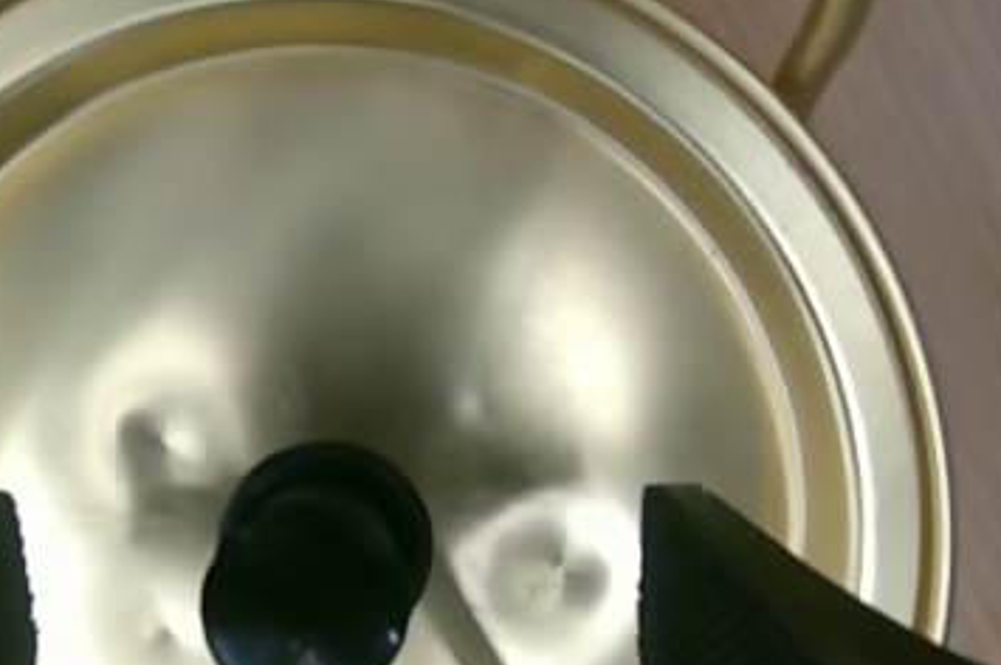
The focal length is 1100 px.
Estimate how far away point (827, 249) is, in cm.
14.6
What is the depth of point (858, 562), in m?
0.147
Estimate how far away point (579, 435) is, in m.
0.152
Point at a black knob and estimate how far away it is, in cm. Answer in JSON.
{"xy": [314, 567], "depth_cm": 12.4}
